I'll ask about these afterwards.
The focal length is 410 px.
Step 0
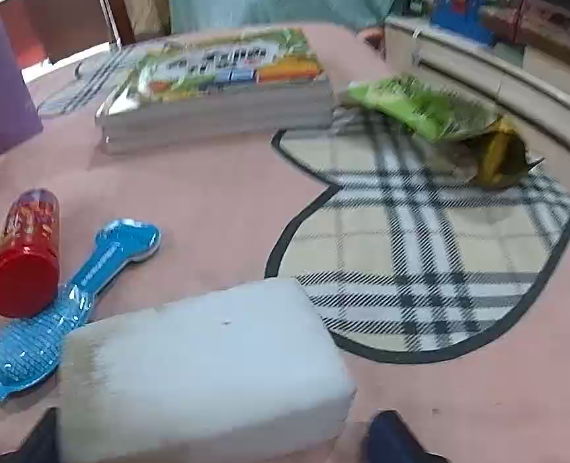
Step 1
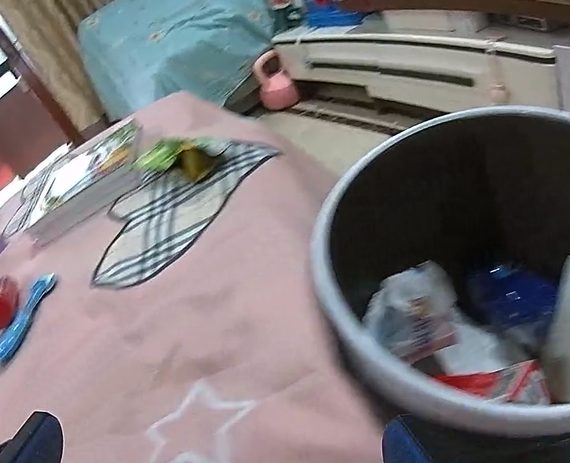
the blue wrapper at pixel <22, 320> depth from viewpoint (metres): 0.301
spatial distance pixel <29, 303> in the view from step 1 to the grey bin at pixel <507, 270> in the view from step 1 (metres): 0.407
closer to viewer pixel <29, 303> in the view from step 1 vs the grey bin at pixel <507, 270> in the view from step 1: grey bin at pixel <507, 270> in the view from step 1
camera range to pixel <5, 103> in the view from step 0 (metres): 0.297
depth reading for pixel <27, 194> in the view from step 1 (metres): 0.645
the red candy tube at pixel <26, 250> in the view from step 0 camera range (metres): 0.134
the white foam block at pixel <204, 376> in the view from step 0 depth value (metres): 0.100
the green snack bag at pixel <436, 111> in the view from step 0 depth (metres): 0.221
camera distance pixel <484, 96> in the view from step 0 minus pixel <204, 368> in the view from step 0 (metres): 0.988
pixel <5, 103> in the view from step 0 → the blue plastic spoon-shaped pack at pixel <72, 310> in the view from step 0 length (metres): 0.274
